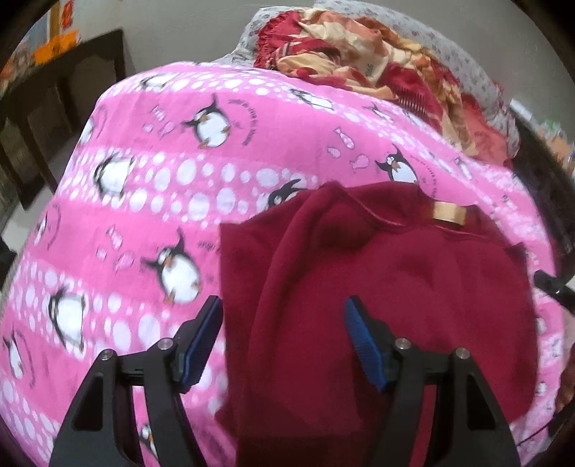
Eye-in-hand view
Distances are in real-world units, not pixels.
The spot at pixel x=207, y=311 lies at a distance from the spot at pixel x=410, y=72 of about 75.8 centimetres.
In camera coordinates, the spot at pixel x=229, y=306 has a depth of 13.5 centimetres.
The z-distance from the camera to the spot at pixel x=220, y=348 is 13.5 centimetres.
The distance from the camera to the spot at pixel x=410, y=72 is 43.2 centimetres.
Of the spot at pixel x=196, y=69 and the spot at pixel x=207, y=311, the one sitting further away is the spot at pixel x=196, y=69.
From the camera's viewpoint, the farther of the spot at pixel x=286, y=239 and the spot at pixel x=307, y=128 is the spot at pixel x=307, y=128.
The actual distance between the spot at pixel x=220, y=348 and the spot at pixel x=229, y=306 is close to 3.3 centimetres.
